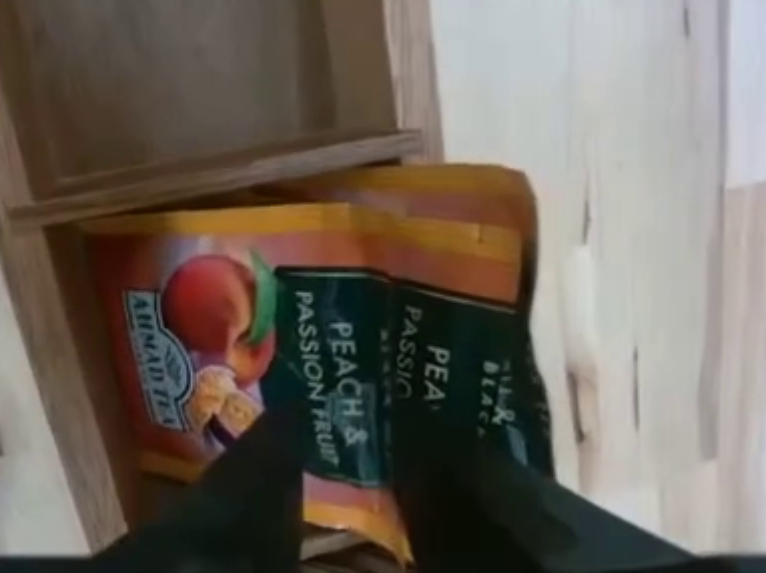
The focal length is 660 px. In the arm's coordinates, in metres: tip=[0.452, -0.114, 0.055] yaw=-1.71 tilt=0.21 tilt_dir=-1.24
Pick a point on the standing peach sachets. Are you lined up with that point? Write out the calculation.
Standing peach sachets: pixel (349, 377)
Spot straight below the gripper: (342, 405)
Offset right in the image ~ 0.001 m
Offset up in the image ~ 0.005 m
Image right, in the arm's axes = (cos(yaw), sin(yaw)) = (cos(-1.71), sin(-1.71)) = (-0.139, -0.990)
Image up, in the arm's axes = (-sin(yaw), cos(yaw)) = (0.990, -0.139)
Move = offset right * image right + offset up * image up = 0.001 * (-0.139, -0.990) + 0.005 * (0.990, -0.139) = (0.005, -0.002) m
Target = tip + move = (0.452, -0.114) + (0.005, -0.002) = (0.457, -0.116) m
Distance to move = sqrt(0.005**2 + (-0.002)**2) = 0.005 m
Lined up (within 0.02 m)? 0.005 < 0.02, so yes
